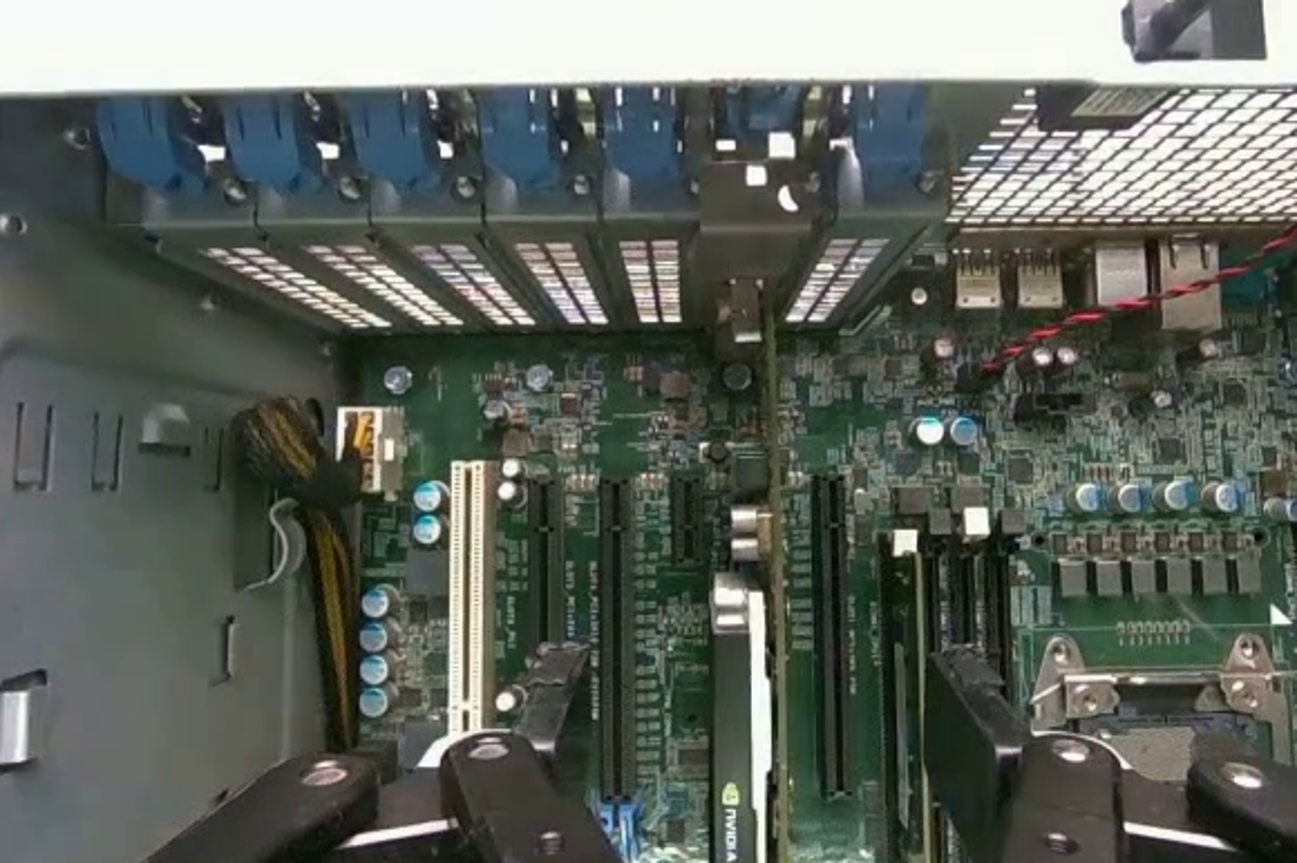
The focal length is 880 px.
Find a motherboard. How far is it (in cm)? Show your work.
Position in the image: (1083, 515)
Edges: (363, 589), (1295, 589)
Size in pixels = 1295 - 363 = 932 px
Physical size ~ 27.3 cm
Distance = focal length * physical size / size in pixels = 880 * 27.3 / 932 = 25.8 cm
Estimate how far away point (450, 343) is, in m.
0.263
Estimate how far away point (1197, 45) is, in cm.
11.8
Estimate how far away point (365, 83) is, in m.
0.115
